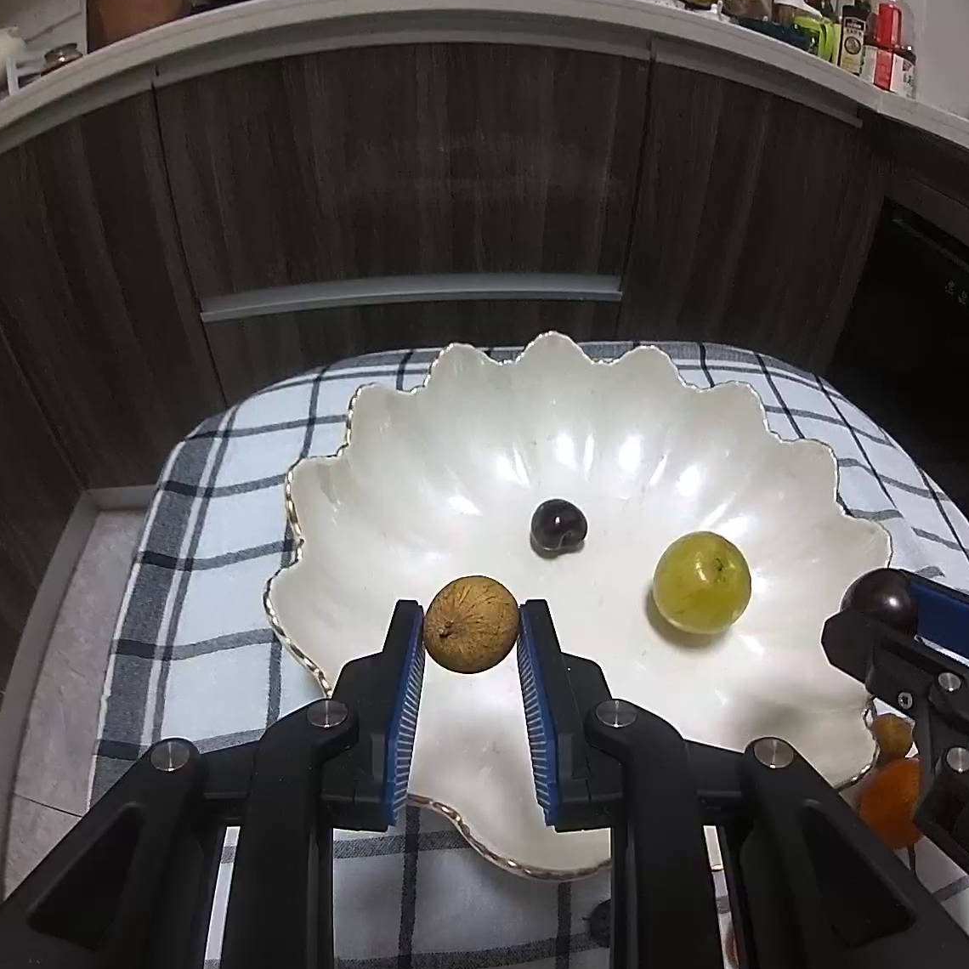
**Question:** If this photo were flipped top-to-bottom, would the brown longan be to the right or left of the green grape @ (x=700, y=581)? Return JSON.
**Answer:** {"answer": "left"}

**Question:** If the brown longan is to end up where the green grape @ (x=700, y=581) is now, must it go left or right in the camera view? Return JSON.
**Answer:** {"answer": "right"}

